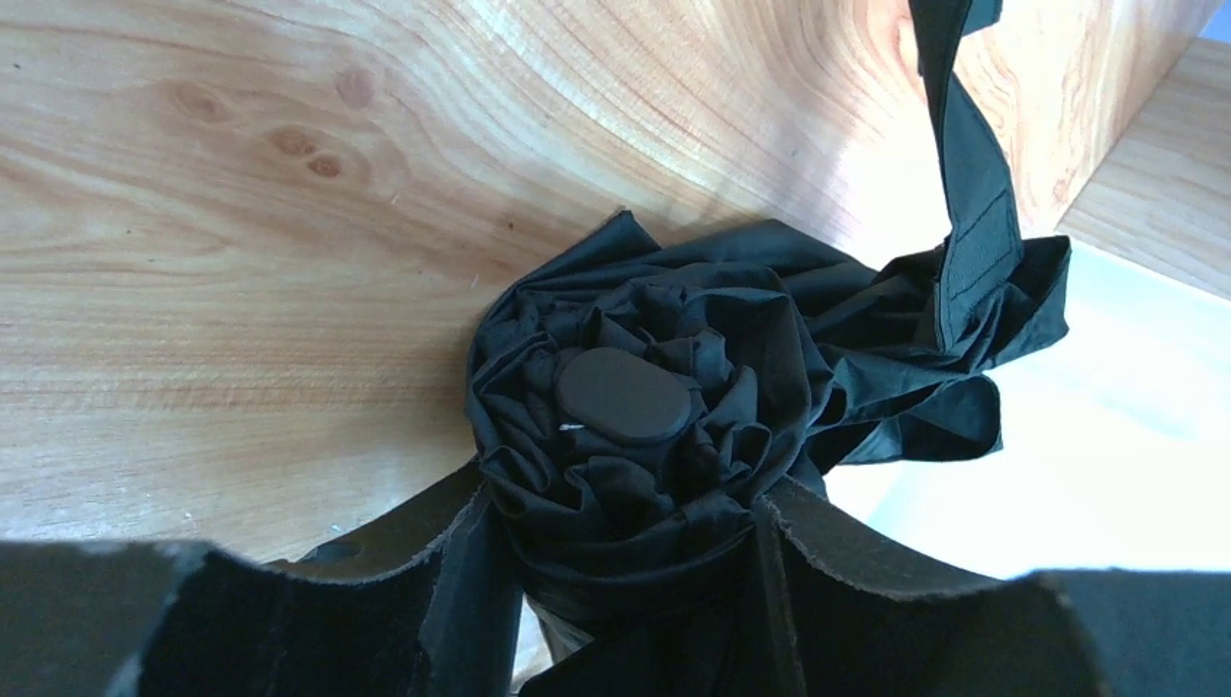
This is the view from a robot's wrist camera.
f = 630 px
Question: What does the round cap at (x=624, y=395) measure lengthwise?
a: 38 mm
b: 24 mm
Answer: b: 24 mm

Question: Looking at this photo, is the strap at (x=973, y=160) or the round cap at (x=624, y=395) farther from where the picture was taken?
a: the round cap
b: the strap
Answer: b: the strap

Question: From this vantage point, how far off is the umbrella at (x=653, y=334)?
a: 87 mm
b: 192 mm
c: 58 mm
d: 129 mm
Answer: d: 129 mm

